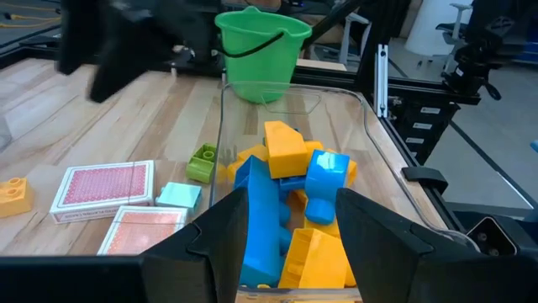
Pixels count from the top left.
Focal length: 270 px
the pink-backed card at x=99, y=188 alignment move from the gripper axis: left by 19 cm and down by 8 cm
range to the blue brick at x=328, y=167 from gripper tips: 13 cm
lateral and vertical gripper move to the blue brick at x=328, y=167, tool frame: right by 4 cm and down by 4 cm
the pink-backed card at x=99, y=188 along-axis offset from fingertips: 16 cm
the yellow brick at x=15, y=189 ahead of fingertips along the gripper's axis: 14 cm
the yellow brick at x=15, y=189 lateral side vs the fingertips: left
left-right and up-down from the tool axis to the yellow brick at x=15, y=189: left by 26 cm and down by 7 cm
